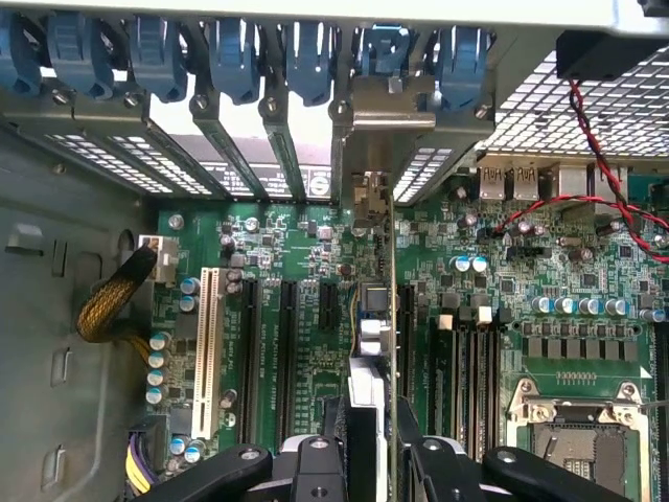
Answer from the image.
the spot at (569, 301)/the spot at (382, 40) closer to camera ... the spot at (382, 40)
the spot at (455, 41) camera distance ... 4.1 inches
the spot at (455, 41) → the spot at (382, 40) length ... 0.7 inches
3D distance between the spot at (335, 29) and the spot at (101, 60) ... 2.5 inches
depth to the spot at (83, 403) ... 6.9 inches
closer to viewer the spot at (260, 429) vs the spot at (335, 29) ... the spot at (335, 29)
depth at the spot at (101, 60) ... 4.3 inches
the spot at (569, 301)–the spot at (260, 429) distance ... 7.0 inches
